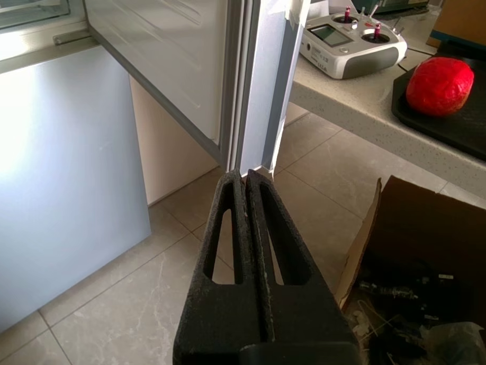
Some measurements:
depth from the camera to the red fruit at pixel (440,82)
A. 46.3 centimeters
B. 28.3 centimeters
A. 46.3 centimeters

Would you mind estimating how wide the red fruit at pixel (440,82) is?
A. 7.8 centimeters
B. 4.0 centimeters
A. 7.8 centimeters

